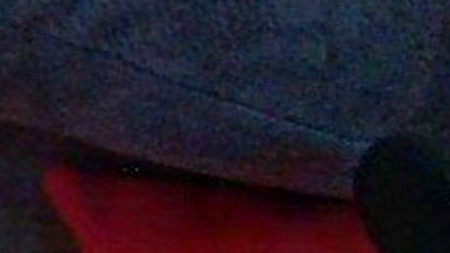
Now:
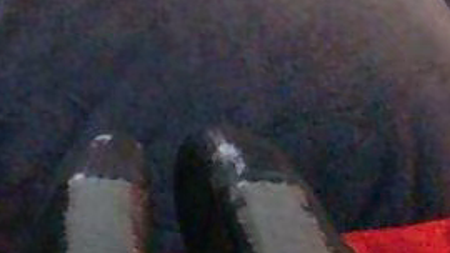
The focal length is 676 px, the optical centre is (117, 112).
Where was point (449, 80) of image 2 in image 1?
out of view
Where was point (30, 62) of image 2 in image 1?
out of view
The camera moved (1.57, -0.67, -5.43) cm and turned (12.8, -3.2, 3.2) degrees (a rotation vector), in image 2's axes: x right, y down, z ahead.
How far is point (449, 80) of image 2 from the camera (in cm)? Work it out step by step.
Match in image 1: out of view, so can't triangulate
Depth ~ 18.7 cm
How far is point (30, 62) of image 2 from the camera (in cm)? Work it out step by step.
Match in image 1: out of view, so can't triangulate
Depth ~ 16.9 cm
